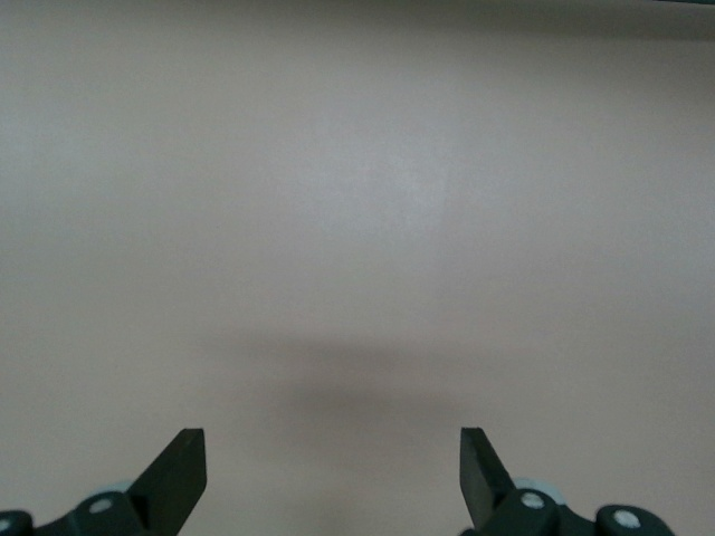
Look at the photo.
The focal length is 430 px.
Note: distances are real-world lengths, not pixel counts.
From the point at (444, 302) to the point at (194, 169) it is 40.0 centimetres.
The depth of the point at (466, 305) is 60.4 centimetres.
Measured from the camera, the point at (194, 169) is 61.4 centimetres away.
